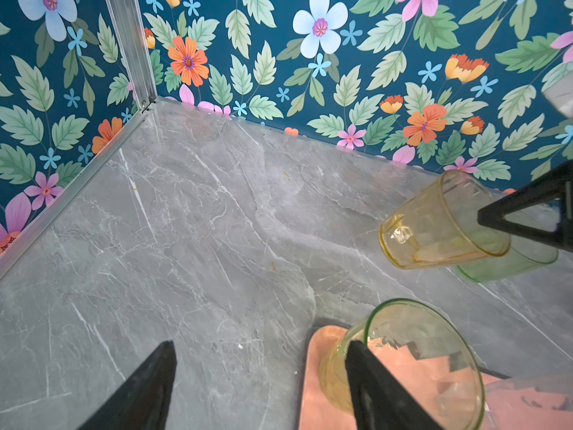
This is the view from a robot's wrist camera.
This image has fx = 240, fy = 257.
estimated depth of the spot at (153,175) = 39.6cm
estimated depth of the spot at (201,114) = 51.1cm
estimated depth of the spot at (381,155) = 57.6cm
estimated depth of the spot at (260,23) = 42.6cm
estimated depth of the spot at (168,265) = 31.6cm
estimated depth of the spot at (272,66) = 47.4cm
